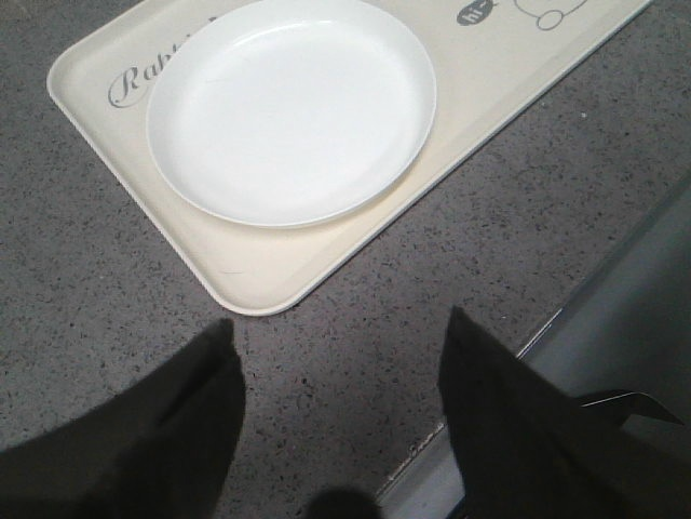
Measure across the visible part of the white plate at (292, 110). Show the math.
Real size: about 18.0 cm
Opposite edges: (148, 113), (433, 113)
Size in the image = 433 - 148 = 285 px
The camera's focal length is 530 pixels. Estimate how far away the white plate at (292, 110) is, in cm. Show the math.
Distance = focal length * real size / size in the image = 530 * 18.0 / 285 = 33.5 cm
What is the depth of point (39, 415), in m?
0.28
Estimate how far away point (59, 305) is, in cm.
30.9
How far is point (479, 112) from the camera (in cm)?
33.6
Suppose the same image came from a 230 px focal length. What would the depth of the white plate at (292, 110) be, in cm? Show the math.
Distance = focal length * real size / size in the image = 230 * 18.0 / 285 = 14.5 cm
